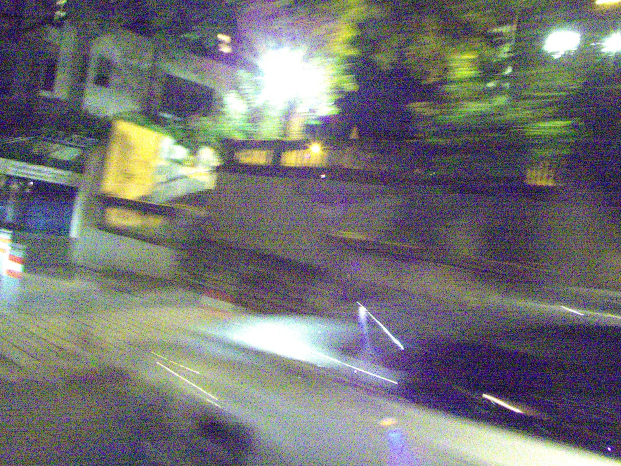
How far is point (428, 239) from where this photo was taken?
8.87 m

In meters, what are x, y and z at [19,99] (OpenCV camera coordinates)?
(-18.22, -8.03, 25.41)

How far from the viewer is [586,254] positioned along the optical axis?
457cm

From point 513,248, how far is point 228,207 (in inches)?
336

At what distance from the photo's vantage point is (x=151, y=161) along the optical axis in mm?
11947

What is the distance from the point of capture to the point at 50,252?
537 inches

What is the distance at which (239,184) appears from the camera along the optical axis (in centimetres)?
1251

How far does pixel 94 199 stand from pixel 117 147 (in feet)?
5.05

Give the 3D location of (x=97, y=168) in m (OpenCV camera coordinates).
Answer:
(-5.98, -1.74, 11.22)

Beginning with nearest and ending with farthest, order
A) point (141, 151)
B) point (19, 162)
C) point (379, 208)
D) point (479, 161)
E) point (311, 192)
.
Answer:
point (479, 161), point (379, 208), point (311, 192), point (141, 151), point (19, 162)

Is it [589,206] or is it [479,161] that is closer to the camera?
[589,206]

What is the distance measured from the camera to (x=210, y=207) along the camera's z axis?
1328cm

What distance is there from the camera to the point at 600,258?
4.49m

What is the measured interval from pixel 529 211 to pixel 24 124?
2491cm

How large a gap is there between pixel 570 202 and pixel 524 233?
3293 millimetres

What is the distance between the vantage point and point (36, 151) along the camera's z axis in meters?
16.5

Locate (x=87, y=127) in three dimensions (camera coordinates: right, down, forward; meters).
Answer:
(-10.65, -4.84, 19.15)

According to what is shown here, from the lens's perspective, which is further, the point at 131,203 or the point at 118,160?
the point at 118,160

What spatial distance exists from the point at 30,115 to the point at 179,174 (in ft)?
52.4

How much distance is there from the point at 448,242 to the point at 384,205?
1862 mm

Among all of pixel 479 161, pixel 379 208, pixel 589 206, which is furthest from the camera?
pixel 379 208

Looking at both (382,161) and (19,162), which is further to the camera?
(19,162)

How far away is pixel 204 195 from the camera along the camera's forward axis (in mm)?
15462
